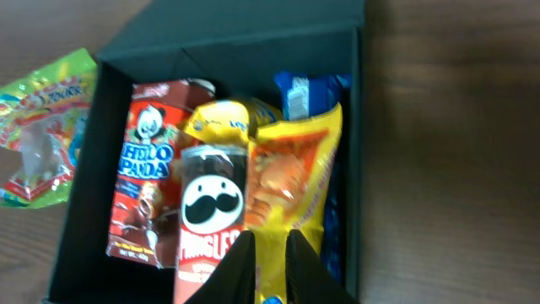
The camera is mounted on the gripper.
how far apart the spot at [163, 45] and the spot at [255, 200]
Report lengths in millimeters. Looks like 135 mm.
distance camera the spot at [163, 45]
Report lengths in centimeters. 19.7 cm from the camera.
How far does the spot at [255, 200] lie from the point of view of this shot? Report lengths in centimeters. The camera is 14.3 cm from the spot at [255, 200].
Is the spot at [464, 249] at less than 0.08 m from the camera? no
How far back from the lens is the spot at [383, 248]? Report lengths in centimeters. It's roughly 19.3 cm from the lens.
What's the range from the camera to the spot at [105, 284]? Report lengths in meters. Close to 0.206 m.
